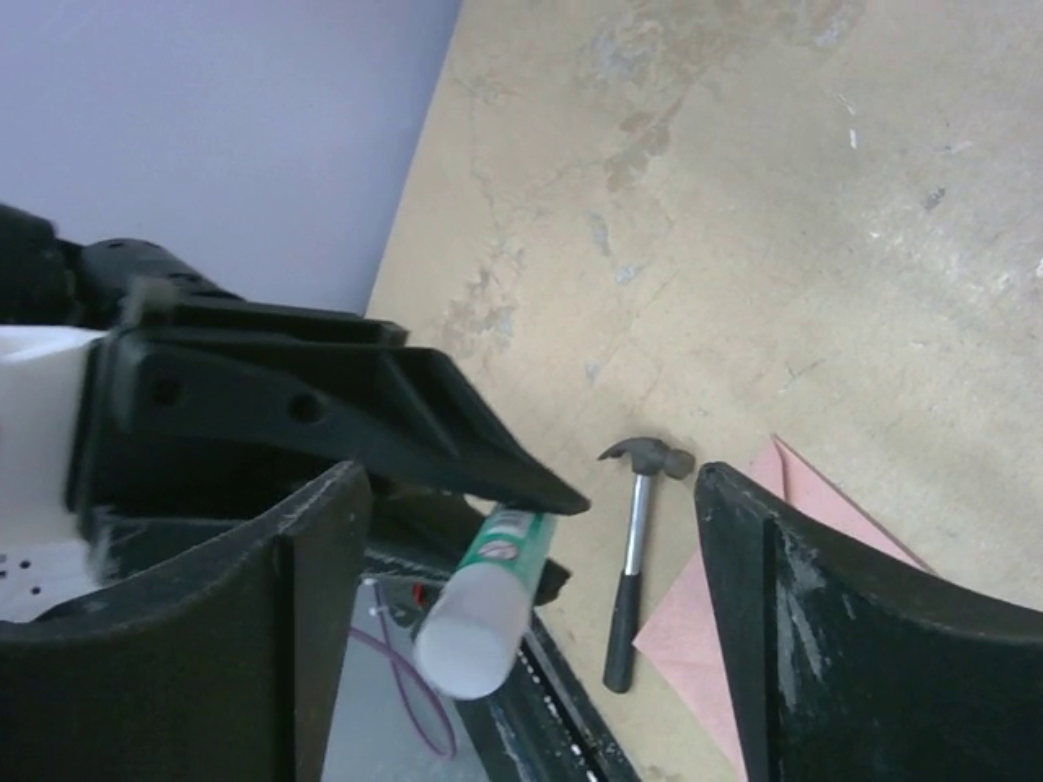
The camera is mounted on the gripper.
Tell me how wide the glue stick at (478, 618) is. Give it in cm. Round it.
2 cm
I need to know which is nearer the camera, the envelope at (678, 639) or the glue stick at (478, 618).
The glue stick
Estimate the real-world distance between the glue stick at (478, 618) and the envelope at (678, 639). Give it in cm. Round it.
30 cm
